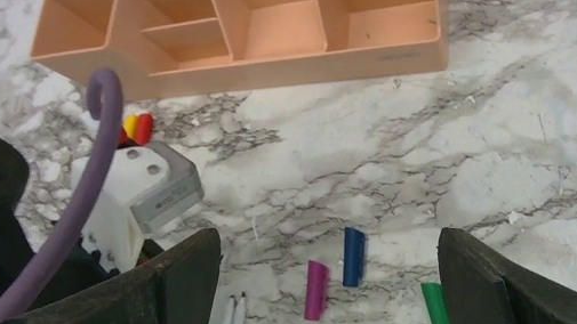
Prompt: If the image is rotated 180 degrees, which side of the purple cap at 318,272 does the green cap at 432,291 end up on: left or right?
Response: left

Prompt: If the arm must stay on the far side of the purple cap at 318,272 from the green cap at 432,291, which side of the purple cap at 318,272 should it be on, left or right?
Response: left

